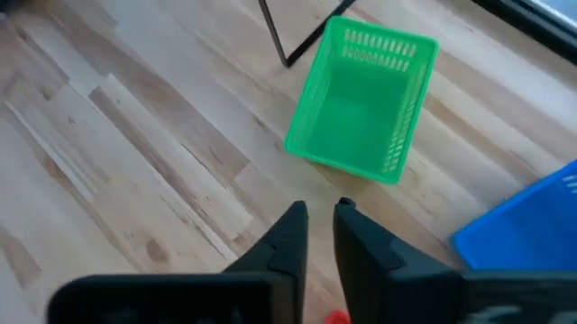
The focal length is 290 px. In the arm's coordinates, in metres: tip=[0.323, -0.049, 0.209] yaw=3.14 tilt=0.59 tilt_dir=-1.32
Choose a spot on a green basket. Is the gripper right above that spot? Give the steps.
Green basket: at (352, 130)
Where the gripper would land: (338, 220)
Error right in the image ~ 0.019 m
Error up in the image ~ 0.101 m
Image right, in the arm's axes = (cos(yaw), sin(yaw)) = (cos(3.14), sin(3.14)) = (-1.000, 0.002)
Image up, in the arm's axes = (-sin(yaw), cos(yaw)) = (-0.002, -1.000)
Move = error right * image right + error up * image up = 0.019 * (-1.000, 0.002) + 0.101 * (-0.002, -1.000) = (-0.019, -0.101) m
Goal = tip + move = (0.323, -0.049) + (-0.019, -0.101) = (0.304, -0.150) m
Distance to move = sqrt((-0.019)**2 + (-0.101)**2) = 0.103 m
Lined up (within 0.02 m)? 0.103 >= 0.02, so no
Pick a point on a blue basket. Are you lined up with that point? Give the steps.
Blue basket: at (519, 238)
Where the gripper would land: (338, 220)
Error right in the image ~ 0.183 m
Error up in the image ~ -0.019 m
Image right, in the arm's axes = (cos(yaw), sin(yaw)) = (cos(3.14), sin(3.14)) = (-1.000, 0.002)
Image up, in the arm's axes = (-sin(yaw), cos(yaw)) = (-0.002, -1.000)
Move = error right * image right + error up * image up = 0.183 * (-1.000, 0.002) + (-0.019) * (-0.002, -1.000) = (-0.183, 0.019) m
Goal = tip + move = (0.323, -0.049) + (-0.183, 0.019) = (0.140, -0.030) m
Distance to move = sqrt((-0.183)**2 + 0.019**2) = 0.184 m
Lined up (within 0.02 m)? 0.184 >= 0.02, so no
